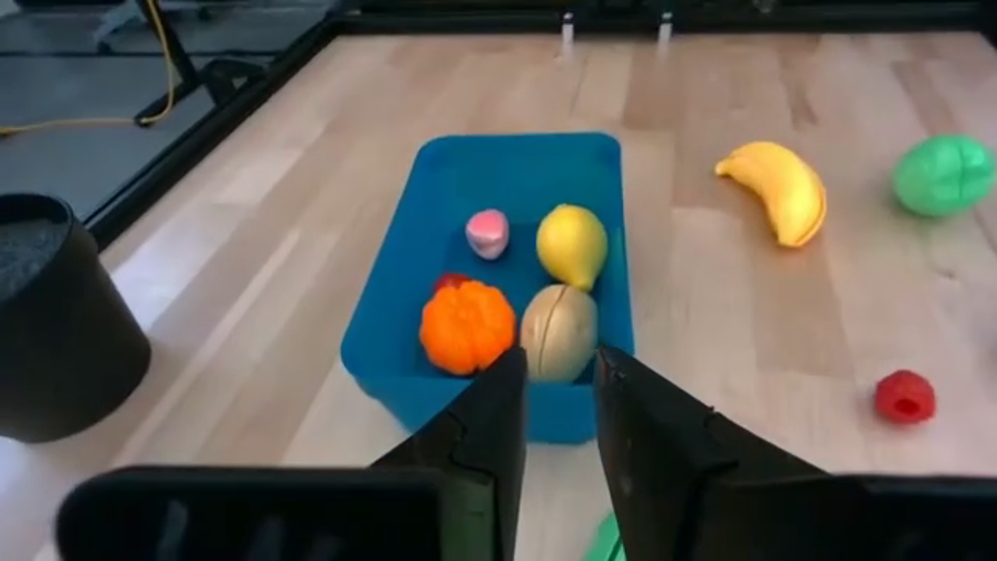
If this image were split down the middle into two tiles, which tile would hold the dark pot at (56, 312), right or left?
left
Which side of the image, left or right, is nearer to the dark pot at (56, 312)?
left
